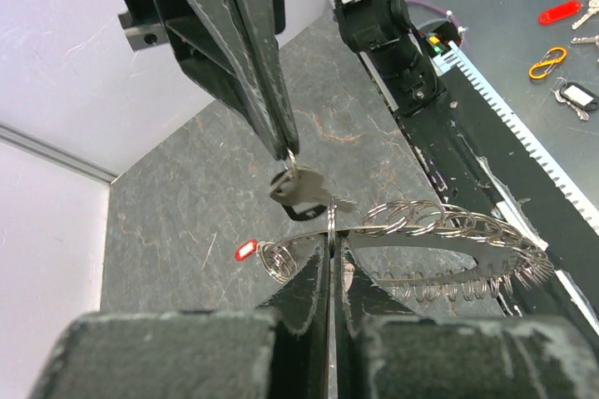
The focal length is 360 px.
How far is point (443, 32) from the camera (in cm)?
55.8
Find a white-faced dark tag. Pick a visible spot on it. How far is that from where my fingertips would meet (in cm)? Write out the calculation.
Where the fingertips would meet: pixel (332, 245), depth ≈ 14.9 cm
White-faced dark tag: pixel (573, 91), depth ≈ 41.8 cm
Ahead = object depth - fingertip depth = 41.8 - 14.9 = 26.9 cm
Right of the fingertips ≈ 27.9 cm
Down from the fingertips ≈ -14.7 cm
Straight-line distance = √(ahead² + right² + down²) = √(26.9² + 27.9² + (-14.7)²) = 41.5 cm
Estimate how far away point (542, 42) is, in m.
0.47
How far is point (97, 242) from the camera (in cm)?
83.8
